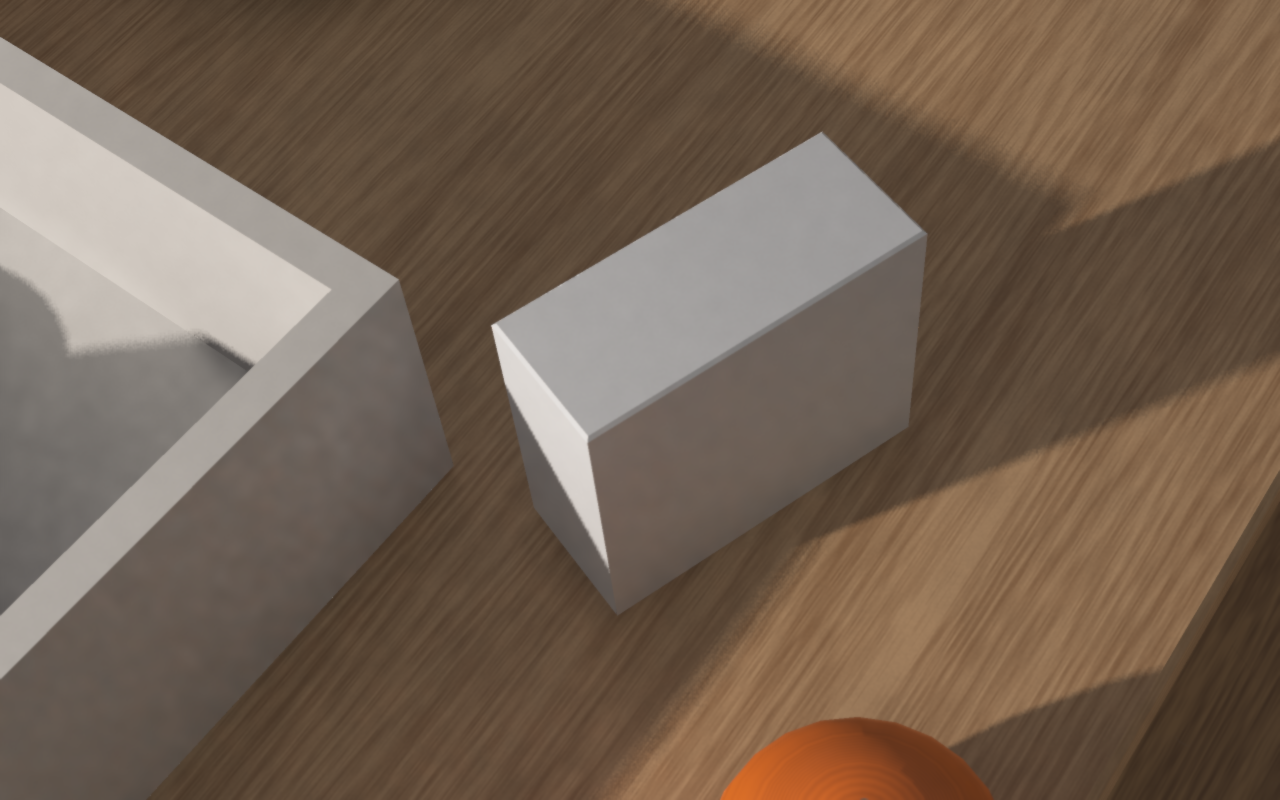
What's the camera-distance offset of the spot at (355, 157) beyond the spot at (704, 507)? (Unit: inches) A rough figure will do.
4

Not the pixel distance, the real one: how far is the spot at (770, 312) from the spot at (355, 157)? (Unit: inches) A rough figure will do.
7

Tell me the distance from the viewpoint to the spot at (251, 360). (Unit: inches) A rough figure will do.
18

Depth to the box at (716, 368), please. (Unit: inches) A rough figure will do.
14

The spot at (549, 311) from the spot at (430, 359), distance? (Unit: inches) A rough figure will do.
4

